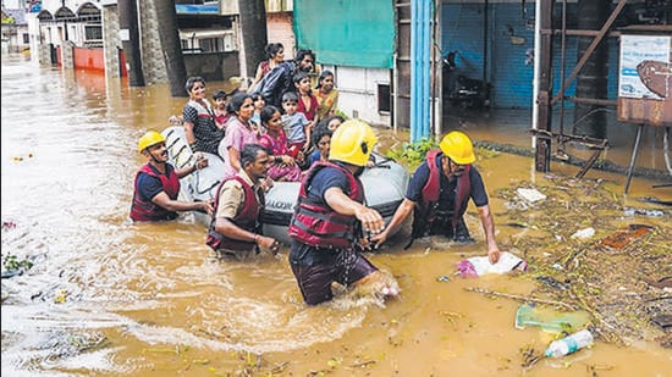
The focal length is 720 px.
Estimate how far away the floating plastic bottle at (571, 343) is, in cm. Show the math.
Edges: (544, 355), (593, 335)
Actual size ~ 33.8 cm
Apparent size = sqrt((593 - 544)**2 + (355 - 335)**2) = 53 px
Distance = focal length * actual size / apparent size = 720 * 33.8 / 53 = 459.2 cm
